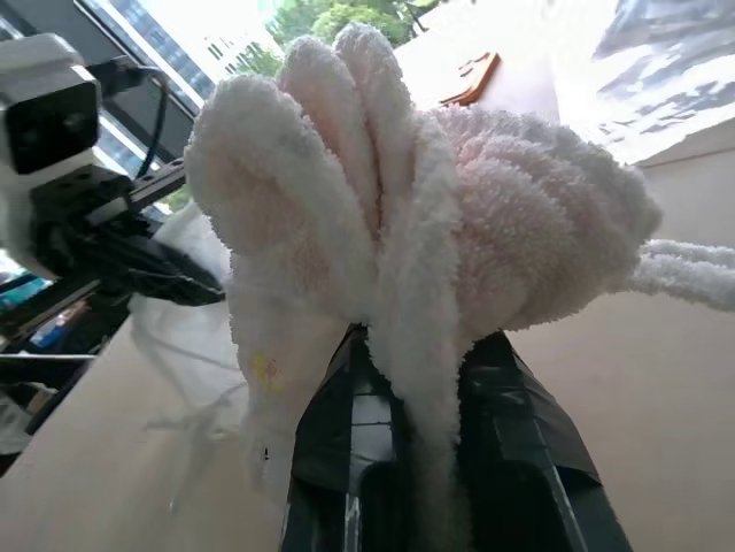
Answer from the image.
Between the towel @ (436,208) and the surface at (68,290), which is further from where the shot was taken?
The surface at (68,290)
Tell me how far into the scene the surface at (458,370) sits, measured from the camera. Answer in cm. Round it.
Around 6 centimetres
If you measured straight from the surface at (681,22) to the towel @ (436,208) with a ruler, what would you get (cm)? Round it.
Around 28 centimetres
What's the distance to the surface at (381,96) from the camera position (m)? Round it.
Around 0.07 metres
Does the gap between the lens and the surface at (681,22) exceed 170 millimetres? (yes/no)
Yes
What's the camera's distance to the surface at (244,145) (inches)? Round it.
Around 3 inches
